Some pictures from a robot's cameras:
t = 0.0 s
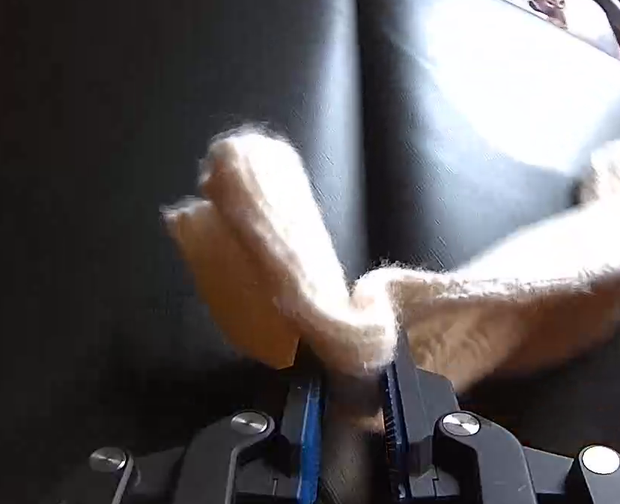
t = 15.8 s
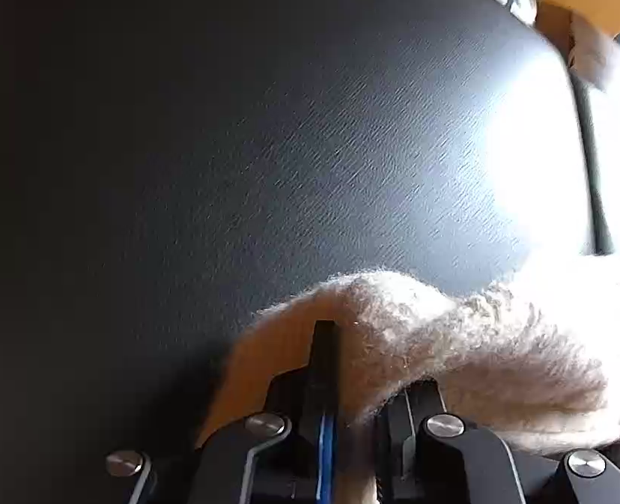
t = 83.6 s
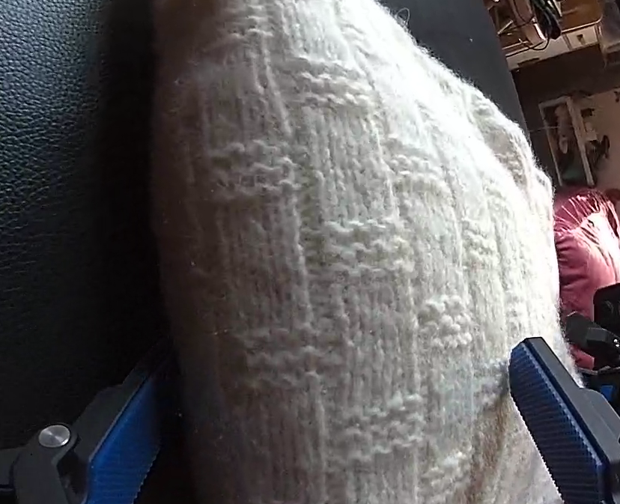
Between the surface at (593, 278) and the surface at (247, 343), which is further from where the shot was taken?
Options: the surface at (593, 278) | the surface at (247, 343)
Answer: the surface at (593, 278)
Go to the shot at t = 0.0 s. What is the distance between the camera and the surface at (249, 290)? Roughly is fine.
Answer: 5 inches
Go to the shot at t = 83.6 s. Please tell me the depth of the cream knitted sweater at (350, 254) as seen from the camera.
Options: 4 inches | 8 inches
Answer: 4 inches
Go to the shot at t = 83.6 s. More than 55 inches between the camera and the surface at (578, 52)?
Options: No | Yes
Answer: Yes
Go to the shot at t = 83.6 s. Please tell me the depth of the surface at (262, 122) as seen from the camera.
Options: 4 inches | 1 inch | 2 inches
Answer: 4 inches
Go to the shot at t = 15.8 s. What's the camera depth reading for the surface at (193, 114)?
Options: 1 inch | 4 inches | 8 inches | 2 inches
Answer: 8 inches
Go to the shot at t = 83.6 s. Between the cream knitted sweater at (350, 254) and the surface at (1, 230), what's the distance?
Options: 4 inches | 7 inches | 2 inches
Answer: 4 inches
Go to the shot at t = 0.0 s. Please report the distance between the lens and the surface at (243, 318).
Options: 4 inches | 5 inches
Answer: 5 inches
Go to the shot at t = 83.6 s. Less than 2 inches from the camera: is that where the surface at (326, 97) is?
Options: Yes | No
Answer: No
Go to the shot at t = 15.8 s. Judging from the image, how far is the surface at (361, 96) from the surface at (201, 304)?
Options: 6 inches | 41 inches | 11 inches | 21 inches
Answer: 6 inches
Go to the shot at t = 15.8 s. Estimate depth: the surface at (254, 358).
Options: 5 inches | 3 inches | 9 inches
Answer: 5 inches
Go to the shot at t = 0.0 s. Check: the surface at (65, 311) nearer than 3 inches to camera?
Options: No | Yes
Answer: No
